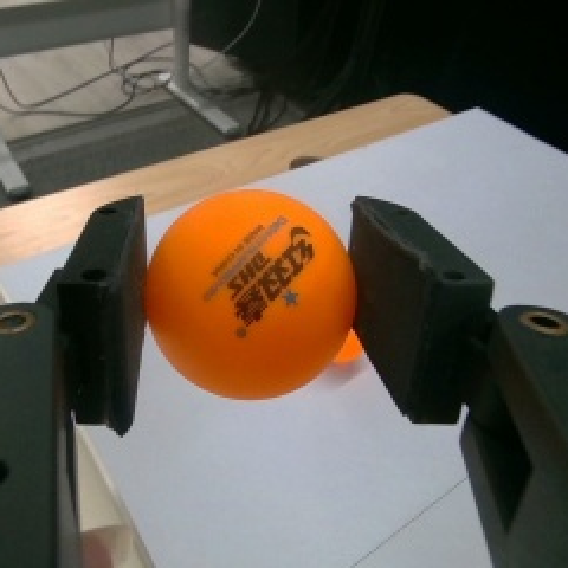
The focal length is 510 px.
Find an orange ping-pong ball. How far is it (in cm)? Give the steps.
Location: (247, 275)
Edge pixels: (249, 190), (249, 398)
Apparent size = 398 - 190 = 208 px
Actual size ~ 4.4 cm
Distance = focal length * actual size / apparent size = 510 * 4.4 / 208 = 10.8 cm
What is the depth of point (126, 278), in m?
0.090
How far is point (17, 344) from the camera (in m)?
0.071
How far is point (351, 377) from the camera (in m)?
0.338
